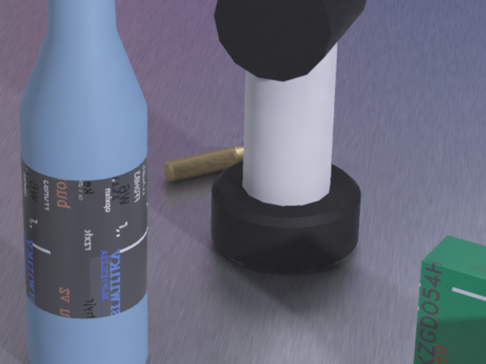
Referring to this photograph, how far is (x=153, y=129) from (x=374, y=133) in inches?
5.51

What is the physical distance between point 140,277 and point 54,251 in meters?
0.048

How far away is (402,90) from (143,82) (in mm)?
172

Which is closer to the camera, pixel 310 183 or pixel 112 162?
pixel 112 162

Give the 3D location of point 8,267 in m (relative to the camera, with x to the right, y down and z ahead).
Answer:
(-0.128, 0.047, 1.000)

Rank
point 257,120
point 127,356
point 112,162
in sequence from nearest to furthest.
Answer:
1. point 112,162
2. point 127,356
3. point 257,120

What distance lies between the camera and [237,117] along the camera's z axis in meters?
1.173

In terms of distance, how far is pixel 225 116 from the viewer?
117.5cm

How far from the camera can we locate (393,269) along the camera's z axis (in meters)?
1.008

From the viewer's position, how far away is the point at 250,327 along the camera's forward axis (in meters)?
0.951

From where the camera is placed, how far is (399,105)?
119.5 cm

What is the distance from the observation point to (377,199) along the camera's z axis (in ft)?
3.544

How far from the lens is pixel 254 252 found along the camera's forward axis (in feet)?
3.264

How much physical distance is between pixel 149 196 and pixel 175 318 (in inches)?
5.35

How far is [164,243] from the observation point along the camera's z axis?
3.373ft

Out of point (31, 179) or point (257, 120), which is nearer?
point (31, 179)

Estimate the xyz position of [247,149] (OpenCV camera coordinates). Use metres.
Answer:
(0.003, -0.018, 0.997)

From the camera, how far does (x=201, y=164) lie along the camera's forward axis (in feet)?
3.588

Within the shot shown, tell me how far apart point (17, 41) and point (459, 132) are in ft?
1.053

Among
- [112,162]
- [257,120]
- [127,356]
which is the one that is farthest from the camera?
[257,120]

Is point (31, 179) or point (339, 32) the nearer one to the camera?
point (31, 179)

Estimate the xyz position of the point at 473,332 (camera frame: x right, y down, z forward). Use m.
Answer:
(0.109, 0.071, 0.864)

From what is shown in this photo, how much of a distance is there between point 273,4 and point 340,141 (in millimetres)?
228
